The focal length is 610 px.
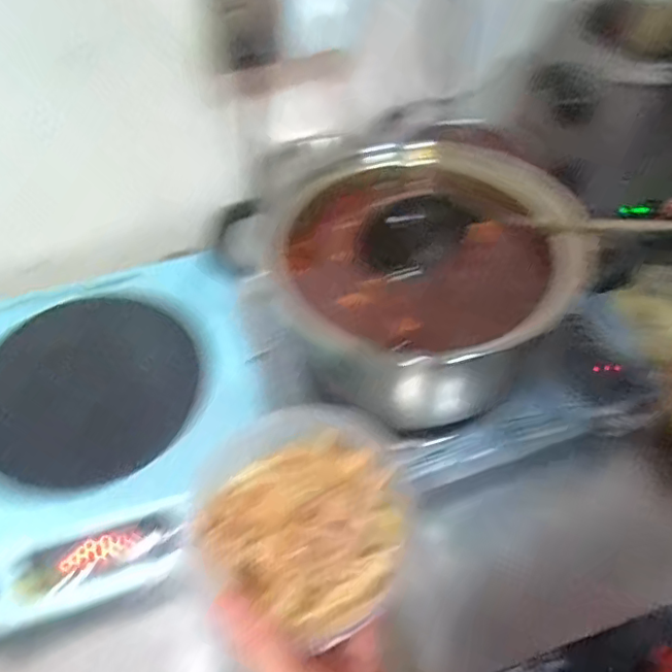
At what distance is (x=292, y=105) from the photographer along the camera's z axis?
2.458 ft

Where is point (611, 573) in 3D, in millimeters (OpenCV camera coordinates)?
(327, 282, 721)

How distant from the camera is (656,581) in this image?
716 mm

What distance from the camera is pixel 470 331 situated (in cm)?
51.6

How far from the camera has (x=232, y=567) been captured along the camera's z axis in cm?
36.3

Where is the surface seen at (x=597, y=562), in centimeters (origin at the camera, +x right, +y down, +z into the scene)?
(30.8, 26.6, 71.5)

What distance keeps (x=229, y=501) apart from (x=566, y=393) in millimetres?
348

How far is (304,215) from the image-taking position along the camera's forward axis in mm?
576

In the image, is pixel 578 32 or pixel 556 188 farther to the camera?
pixel 578 32

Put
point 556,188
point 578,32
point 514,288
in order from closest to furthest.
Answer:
point 514,288, point 556,188, point 578,32

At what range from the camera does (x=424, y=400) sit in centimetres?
55.0

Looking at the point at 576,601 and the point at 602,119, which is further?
the point at 576,601

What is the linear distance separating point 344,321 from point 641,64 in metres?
0.403

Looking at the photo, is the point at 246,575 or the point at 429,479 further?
the point at 429,479

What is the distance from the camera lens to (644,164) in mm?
709

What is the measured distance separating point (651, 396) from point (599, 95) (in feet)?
1.022

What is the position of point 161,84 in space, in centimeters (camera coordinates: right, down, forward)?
(-18.7, -26.9, 64.9)

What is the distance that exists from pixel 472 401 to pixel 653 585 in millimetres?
385

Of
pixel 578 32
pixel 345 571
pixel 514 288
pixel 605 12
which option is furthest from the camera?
pixel 605 12

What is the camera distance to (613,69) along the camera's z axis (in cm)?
62.5

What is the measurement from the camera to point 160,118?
67.3cm

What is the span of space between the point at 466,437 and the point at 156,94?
484mm

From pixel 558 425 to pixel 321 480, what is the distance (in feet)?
0.956
